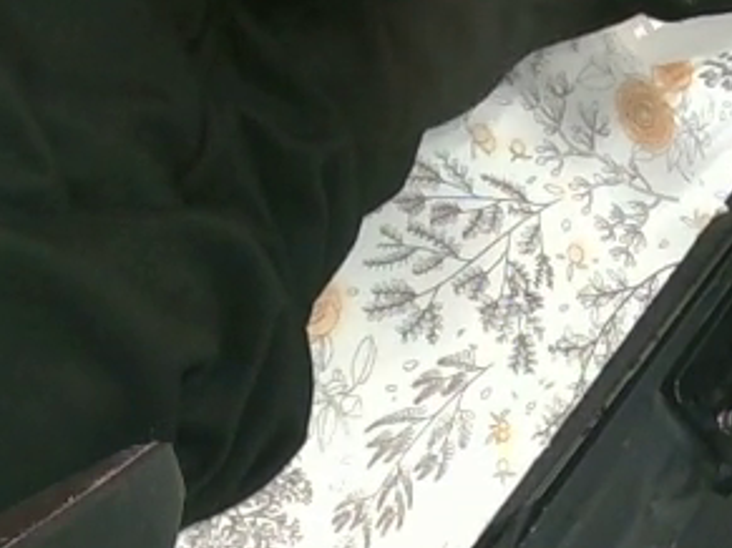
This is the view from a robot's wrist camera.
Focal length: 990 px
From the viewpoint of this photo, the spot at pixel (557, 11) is 0.409 metres away.
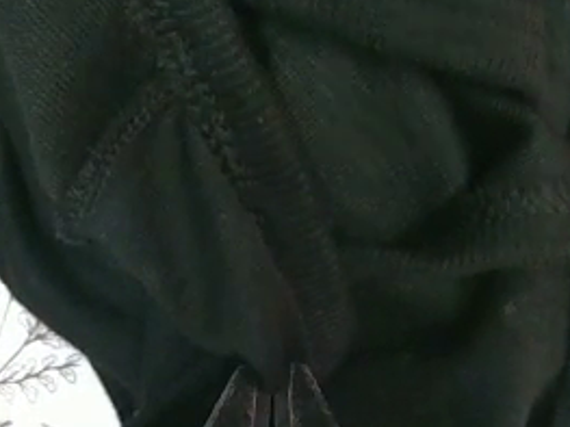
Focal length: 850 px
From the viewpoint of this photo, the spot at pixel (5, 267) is 0.168 metres away.
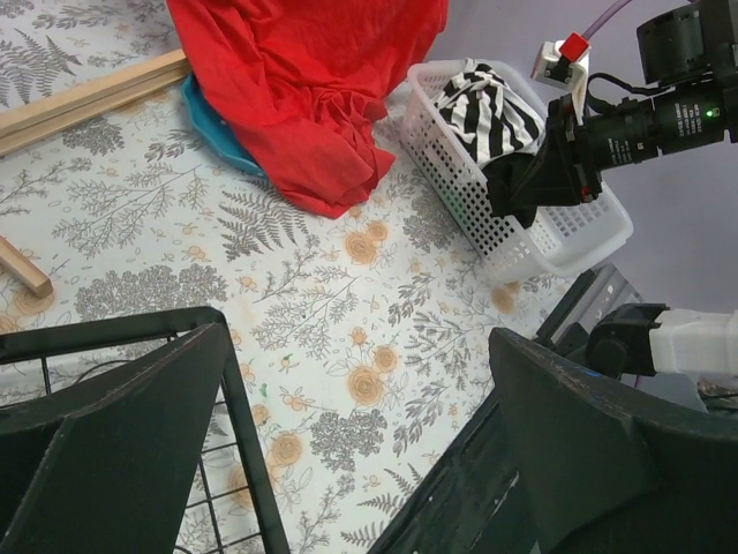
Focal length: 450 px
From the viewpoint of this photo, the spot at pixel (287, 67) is 0.593 metres away.
